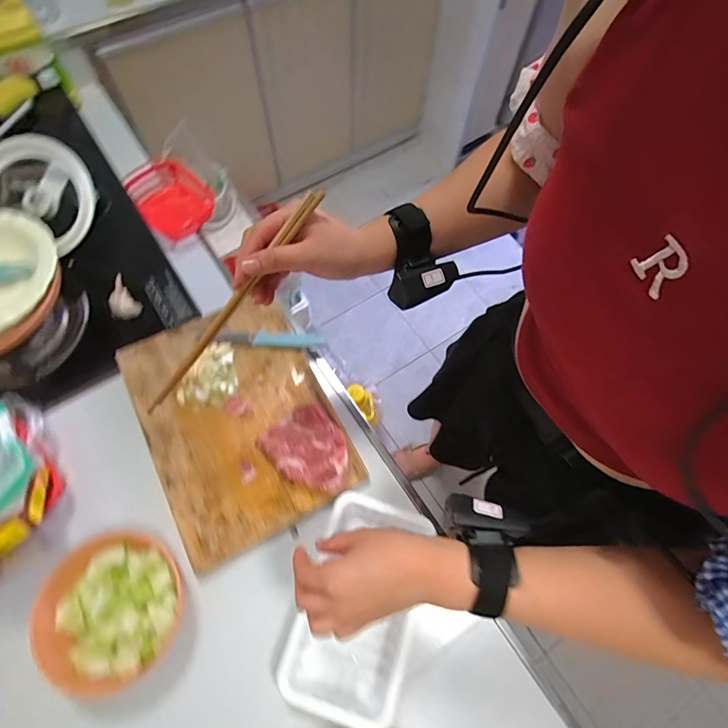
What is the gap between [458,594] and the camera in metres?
0.32

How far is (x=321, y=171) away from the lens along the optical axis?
5.692ft

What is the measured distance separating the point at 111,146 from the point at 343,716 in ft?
4.30

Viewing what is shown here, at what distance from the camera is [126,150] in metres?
1.11

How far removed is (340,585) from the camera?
0.33 meters

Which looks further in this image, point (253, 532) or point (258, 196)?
point (258, 196)

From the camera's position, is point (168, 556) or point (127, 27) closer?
point (168, 556)

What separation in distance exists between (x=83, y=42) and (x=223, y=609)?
1.19 meters

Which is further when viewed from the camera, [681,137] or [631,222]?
[631,222]

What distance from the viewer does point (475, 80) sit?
1.45 meters

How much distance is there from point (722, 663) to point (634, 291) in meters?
0.24

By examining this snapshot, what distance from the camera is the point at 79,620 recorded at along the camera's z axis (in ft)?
1.43

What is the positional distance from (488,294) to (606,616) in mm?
1342

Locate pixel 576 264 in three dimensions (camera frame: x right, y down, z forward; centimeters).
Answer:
(13.1, -6.2, 25.4)

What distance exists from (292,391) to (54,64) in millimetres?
915

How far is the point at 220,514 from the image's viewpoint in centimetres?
51.7

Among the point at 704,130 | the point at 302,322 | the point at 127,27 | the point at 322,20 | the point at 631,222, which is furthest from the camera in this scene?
the point at 302,322

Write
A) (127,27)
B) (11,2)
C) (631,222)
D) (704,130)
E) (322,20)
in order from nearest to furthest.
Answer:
(704,130) < (631,222) < (11,2) < (127,27) < (322,20)

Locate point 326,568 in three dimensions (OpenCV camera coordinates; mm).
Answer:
(-31, 170, 340)

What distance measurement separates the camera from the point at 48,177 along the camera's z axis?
2.246ft

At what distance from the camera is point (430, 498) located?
1.23 metres

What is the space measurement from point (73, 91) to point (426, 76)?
1216 mm

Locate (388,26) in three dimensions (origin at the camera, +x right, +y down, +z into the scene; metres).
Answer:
(0.077, -1.048, 1.274)
